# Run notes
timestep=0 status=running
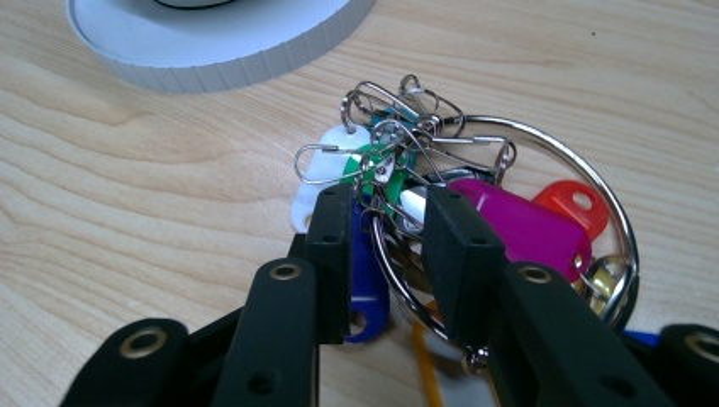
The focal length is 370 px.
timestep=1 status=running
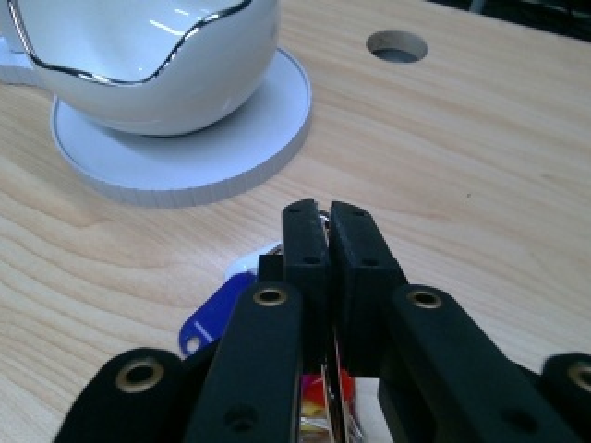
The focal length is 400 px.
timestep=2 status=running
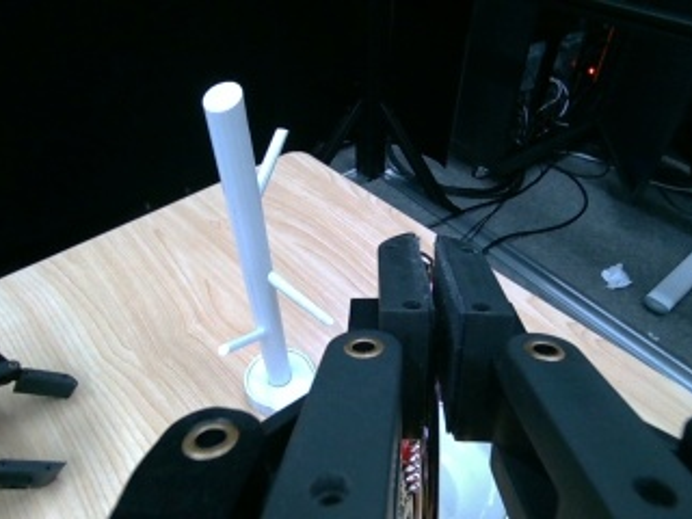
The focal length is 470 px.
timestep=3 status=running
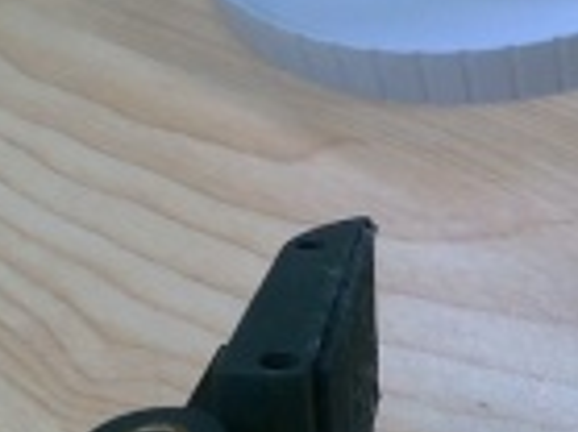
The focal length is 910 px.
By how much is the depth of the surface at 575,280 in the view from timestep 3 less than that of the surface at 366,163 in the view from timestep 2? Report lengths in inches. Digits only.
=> 60.3
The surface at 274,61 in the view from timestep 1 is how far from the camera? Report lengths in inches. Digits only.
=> 11.2
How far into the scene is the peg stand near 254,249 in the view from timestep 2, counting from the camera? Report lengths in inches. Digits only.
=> 11.6
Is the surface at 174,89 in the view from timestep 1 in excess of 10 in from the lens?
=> no
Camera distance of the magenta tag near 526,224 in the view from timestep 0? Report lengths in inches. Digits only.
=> 4.4
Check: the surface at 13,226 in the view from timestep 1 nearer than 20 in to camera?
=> yes
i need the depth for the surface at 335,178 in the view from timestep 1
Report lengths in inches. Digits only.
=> 9.4
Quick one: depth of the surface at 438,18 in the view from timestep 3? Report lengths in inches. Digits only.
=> 7.9
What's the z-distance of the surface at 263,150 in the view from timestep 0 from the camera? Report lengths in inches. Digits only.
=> 5.9
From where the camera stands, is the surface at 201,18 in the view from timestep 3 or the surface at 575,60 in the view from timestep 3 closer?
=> surface at 575,60 in the view from timestep 3
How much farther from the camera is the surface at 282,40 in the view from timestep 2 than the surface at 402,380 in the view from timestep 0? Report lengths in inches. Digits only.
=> 43.9
